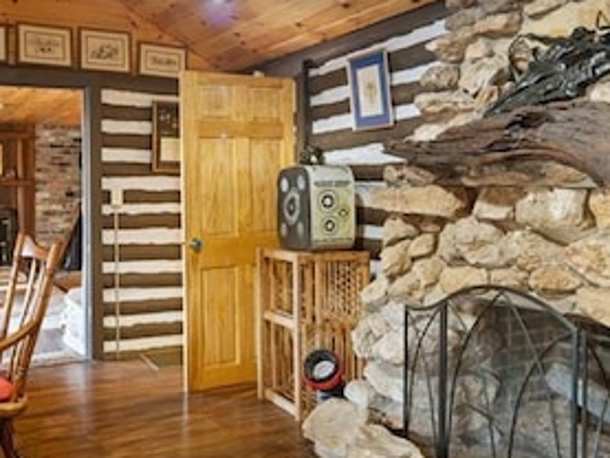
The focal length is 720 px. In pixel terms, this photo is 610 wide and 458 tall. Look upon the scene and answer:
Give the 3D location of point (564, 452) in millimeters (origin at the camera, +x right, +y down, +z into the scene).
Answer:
(1020, 893, 2925)

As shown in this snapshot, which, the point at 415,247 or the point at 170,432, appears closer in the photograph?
the point at 415,247

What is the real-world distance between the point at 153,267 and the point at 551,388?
12.4 feet

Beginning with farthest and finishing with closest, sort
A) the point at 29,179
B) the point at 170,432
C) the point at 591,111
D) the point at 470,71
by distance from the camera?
the point at 29,179
the point at 170,432
the point at 470,71
the point at 591,111

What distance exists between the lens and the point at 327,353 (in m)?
4.17

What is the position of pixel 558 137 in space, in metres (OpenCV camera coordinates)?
(0.84, -0.30, 2.54)

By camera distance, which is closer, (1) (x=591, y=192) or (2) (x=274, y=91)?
(1) (x=591, y=192)

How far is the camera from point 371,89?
15.1 ft

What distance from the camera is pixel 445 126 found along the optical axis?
10.6 feet

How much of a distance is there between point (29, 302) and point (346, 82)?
2.69m

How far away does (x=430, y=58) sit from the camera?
418cm

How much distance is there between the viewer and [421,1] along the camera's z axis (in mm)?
4153

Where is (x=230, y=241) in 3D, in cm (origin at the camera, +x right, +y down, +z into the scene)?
(-53, 9, 495)

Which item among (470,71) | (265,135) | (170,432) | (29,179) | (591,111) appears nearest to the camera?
(591,111)

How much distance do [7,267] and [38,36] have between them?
5433 millimetres

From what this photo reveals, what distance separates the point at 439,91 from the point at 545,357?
4.25 feet

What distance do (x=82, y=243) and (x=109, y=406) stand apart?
5.60 feet

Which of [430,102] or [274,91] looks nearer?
[430,102]

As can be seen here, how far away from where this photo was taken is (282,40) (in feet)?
16.8

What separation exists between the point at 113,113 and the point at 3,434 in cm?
332

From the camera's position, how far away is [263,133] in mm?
5095

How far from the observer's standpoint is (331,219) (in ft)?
14.3

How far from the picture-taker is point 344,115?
4.94 meters
